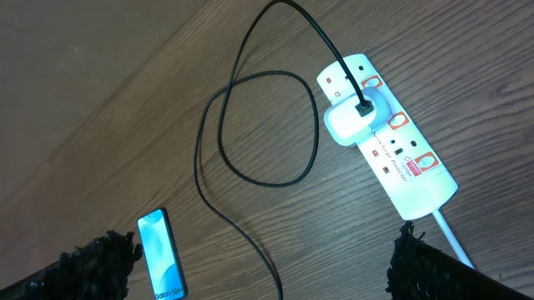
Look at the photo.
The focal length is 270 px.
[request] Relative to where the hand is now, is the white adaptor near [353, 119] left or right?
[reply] Right.
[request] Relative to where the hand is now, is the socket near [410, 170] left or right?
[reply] Right.
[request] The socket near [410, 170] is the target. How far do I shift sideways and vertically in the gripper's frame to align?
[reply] Right 6.2 inches, down 2.9 inches.
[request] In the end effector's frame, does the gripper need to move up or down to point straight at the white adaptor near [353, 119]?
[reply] Down.
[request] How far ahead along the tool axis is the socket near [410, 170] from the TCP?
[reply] 7.4 inches.
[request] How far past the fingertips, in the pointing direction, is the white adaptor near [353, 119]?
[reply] 8.4 inches.
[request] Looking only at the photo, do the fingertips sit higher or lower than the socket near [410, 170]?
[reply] Lower.
